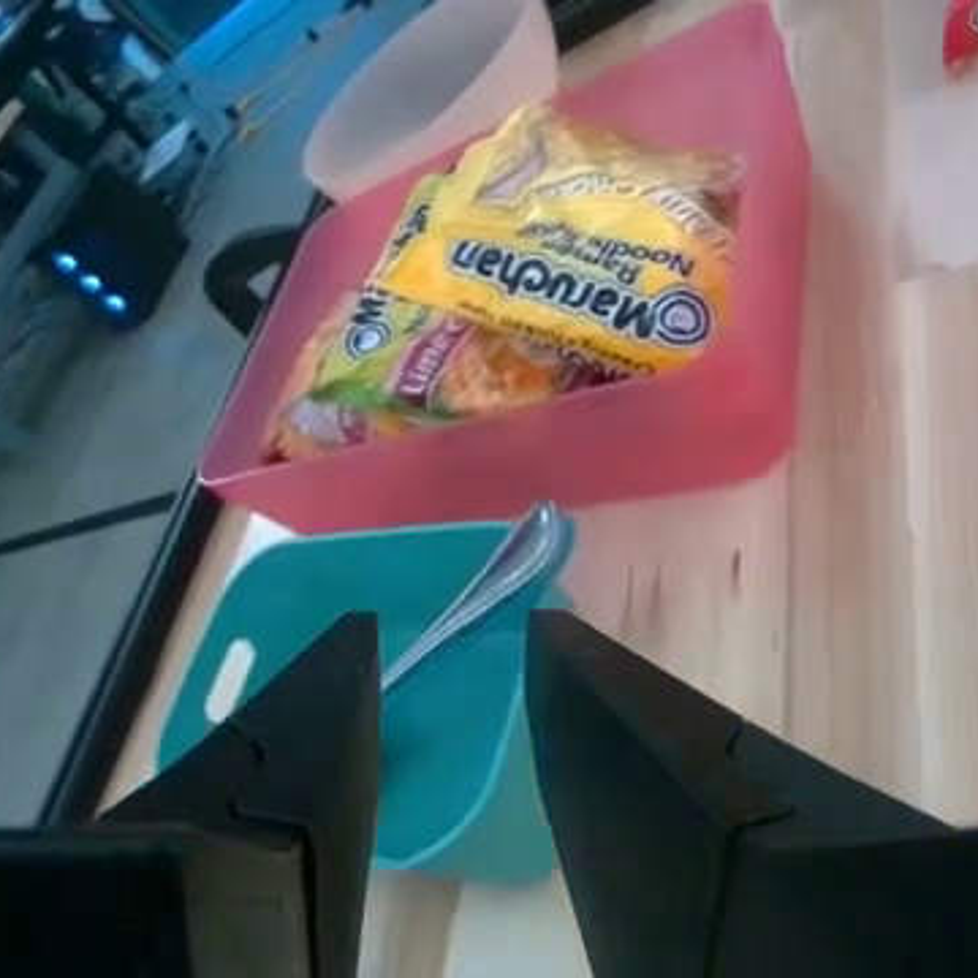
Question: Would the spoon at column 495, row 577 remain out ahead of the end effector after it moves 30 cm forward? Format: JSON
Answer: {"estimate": false}

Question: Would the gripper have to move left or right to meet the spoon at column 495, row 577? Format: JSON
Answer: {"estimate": "right"}

